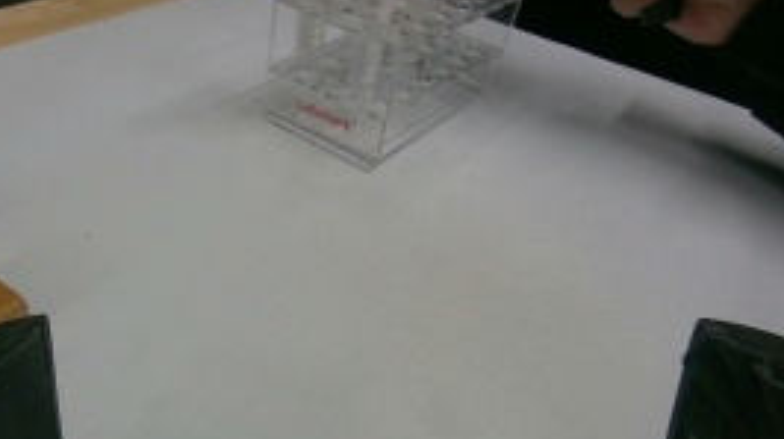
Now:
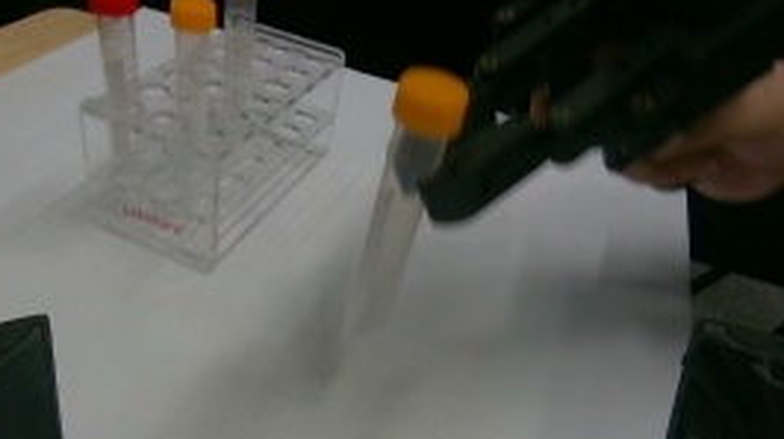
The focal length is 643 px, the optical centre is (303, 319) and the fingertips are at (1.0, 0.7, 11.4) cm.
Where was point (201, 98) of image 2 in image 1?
[389, 2]
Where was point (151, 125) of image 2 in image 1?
[339, 20]
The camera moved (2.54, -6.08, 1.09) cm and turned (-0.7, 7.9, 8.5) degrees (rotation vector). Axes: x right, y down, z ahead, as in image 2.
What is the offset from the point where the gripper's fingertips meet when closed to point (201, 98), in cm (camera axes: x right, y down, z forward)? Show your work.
Match in image 1: (389, 2)
Lens distortion: small
Corrected for the turn = (389, 2) rotated by (0.7, -7.9, -8.5) degrees = (252, -9)
Parallax in y = -9 − 98 = -107 px
Pixels from centre = -9 − 319 = -328 px
Depth = (focal length × move down − pixels from centre × move ahead) ÷ parallax = (643 × (-6.08) − (-328) × 1.09) ÷ (-107) = (-3909.44 − (-357.52)) ÷ (-107) = -3551.92 ÷ (-107) = 33.2 cm
Right of the camera = (x − centre x) × depth ÷ focal length = (201 − 303) × 33.2 ÷ 643 = -5.3 cm
Down from the camera = (y − centre y) × depth ÷ focal length = (98 − 319) × 33.2 ÷ 643 = -11.4 cm
From the fingertips = (right, down, depth) − fingertips = (-5.3, -11.4, 33.2) − (1.0, 0.7, 11.4) = (-6.3, -12.1, 21.8) cm
Would the fingertips close on that exact spot? no
